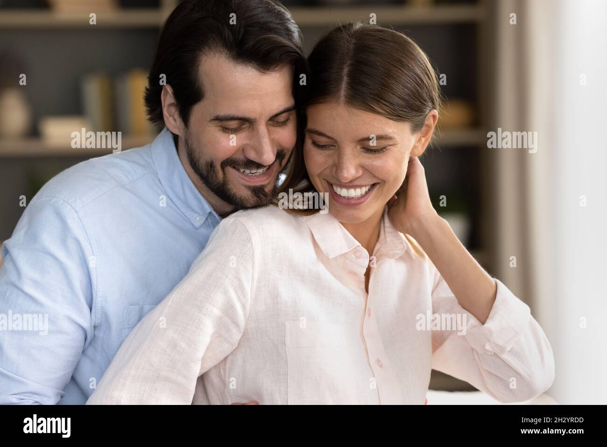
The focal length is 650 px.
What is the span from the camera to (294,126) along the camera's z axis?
1.38m

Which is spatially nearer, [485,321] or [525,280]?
[485,321]

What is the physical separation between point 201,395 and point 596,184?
86.6 inches

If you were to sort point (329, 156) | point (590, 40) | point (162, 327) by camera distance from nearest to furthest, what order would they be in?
point (162, 327)
point (329, 156)
point (590, 40)

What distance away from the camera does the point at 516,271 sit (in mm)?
3043

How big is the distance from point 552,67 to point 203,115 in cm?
209

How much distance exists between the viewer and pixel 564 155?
2914 mm

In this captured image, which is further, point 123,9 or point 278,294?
point 123,9

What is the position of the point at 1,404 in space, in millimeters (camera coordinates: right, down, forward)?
(-564, 337, 1218)

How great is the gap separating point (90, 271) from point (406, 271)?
652 mm

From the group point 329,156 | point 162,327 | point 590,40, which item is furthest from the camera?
point 590,40

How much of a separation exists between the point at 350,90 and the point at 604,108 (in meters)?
1.98

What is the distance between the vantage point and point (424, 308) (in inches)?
53.7

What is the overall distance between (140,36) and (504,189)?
1.90 metres

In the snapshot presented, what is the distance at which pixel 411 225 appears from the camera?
1.38m

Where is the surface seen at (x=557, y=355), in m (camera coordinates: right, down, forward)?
(1.16, 0.60, 2.98)

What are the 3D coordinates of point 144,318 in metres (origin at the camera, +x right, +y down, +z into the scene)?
(-0.27, 0.16, 1.12)

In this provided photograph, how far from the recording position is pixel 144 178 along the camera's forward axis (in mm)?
1468

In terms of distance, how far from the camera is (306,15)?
3.04 m

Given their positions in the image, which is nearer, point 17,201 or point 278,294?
point 278,294

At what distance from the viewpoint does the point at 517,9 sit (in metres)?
2.94

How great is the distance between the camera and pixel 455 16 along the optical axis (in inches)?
121

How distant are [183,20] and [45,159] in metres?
2.06
